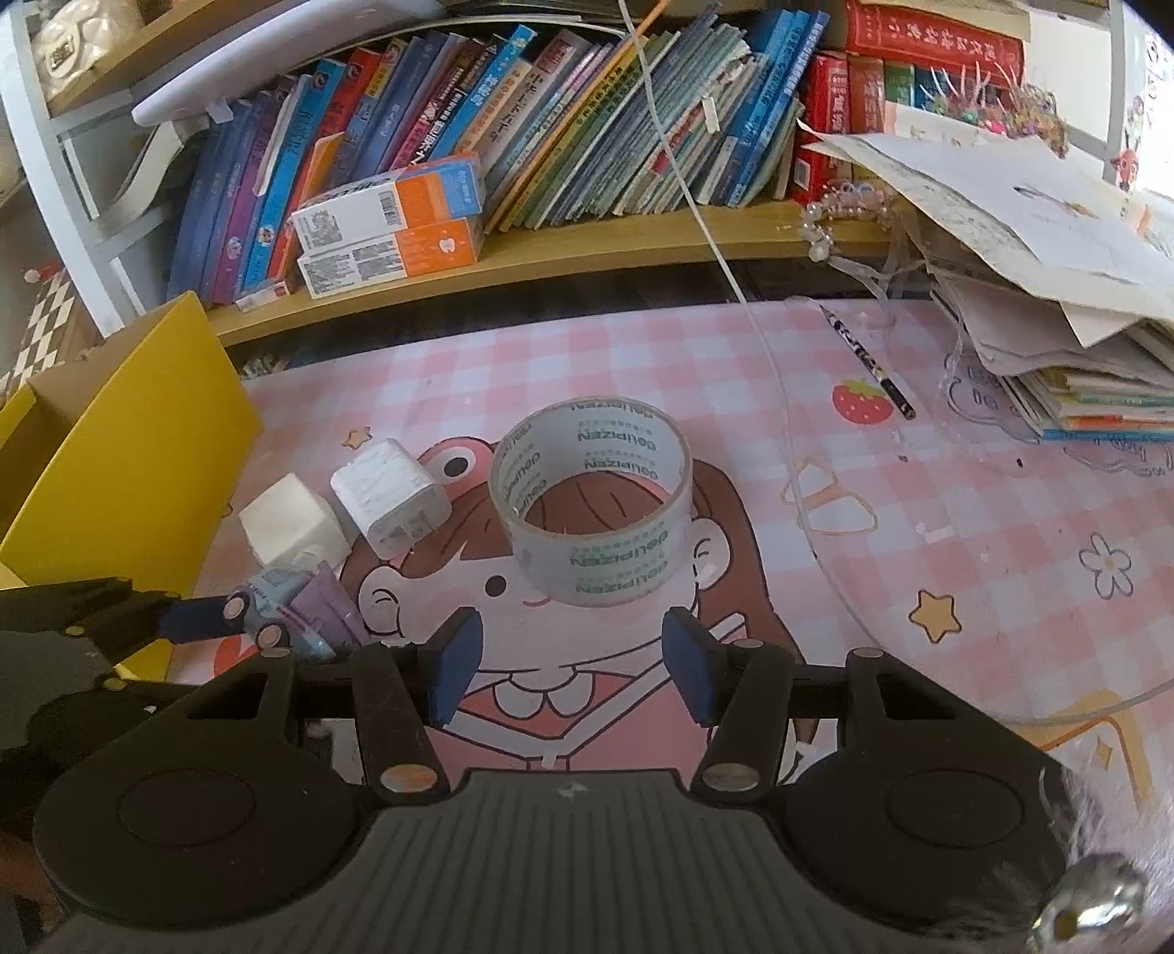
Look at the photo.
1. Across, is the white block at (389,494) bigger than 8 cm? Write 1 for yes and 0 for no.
0
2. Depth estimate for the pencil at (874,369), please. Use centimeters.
The distance between the lens and the pencil at (874,369) is 29.5 cm.
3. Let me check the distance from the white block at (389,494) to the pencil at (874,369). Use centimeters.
The actual distance between the white block at (389,494) and the pencil at (874,369) is close to 28.7 cm.
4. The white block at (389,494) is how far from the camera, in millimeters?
The camera is separated from the white block at (389,494) by 247 mm.
